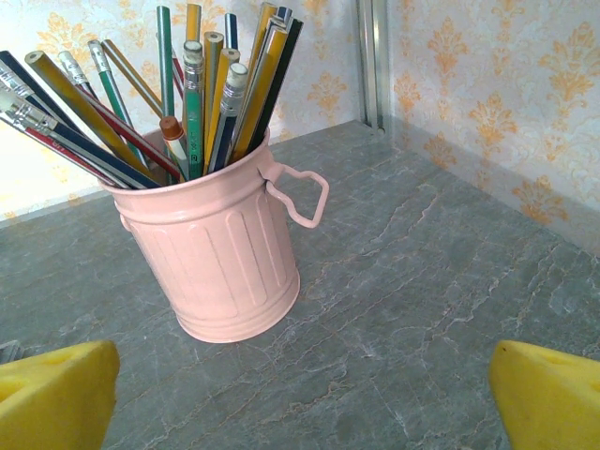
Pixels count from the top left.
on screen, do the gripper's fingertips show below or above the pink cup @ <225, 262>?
below
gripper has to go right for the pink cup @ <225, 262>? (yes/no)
no
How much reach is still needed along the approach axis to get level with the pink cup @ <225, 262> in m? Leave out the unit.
0.099
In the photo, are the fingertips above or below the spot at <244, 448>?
above
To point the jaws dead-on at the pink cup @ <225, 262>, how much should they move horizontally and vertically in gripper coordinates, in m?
0.043 to the left, then 0.034 down
